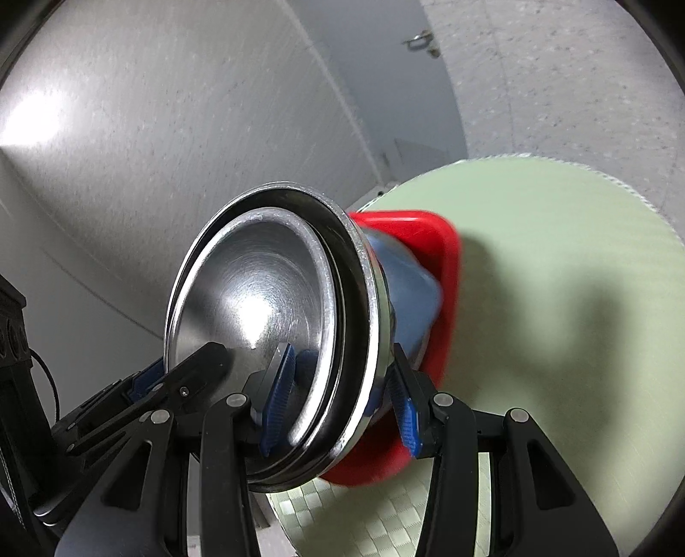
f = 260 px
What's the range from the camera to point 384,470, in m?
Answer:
0.113 meters
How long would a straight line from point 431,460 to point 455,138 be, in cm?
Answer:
127.9 centimeters
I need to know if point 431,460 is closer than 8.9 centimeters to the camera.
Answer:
no
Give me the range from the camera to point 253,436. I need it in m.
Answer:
0.067 meters
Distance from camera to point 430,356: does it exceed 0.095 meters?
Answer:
yes
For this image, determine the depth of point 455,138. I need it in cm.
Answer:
102.1 centimeters
